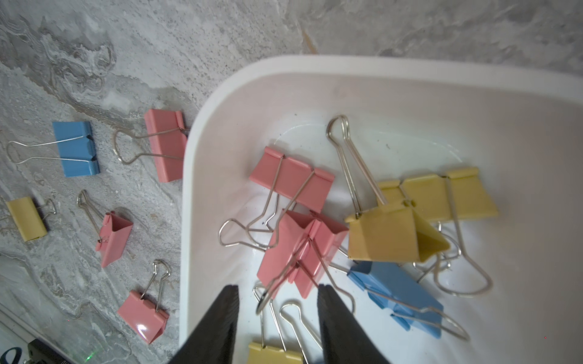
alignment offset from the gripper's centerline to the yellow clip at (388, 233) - 54 millimeters to the right / 19 millimeters up
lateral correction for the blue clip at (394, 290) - right
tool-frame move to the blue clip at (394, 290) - 68 millimeters to the right / 22 millimeters down / 19 millimeters forward
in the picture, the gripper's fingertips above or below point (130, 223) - below
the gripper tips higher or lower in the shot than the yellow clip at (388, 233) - lower
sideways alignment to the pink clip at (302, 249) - 13 millimeters to the right
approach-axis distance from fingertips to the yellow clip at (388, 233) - 19 millimeters
